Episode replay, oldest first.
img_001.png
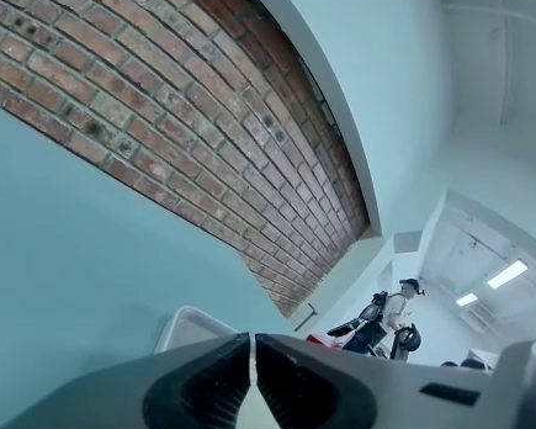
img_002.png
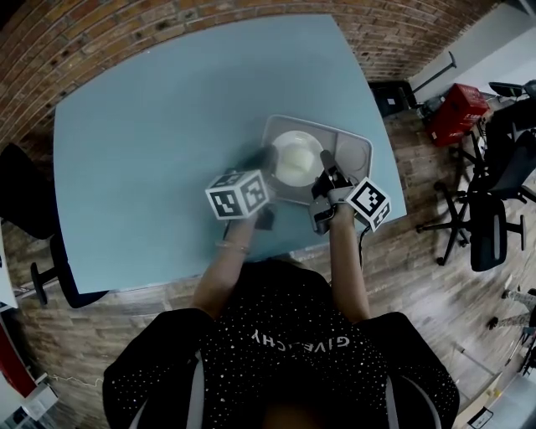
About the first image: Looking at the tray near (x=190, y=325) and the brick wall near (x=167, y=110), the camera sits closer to the tray.
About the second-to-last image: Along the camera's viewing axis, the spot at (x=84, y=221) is 22.2 centimeters out.
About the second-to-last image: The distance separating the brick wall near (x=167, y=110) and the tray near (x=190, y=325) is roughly 54.9 centimeters.
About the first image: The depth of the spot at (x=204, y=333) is 20.2 centimeters.
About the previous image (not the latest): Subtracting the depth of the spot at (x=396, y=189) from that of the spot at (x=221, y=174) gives -51.8 centimeters.
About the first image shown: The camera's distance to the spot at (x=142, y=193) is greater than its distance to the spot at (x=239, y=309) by 14.4 centimeters.
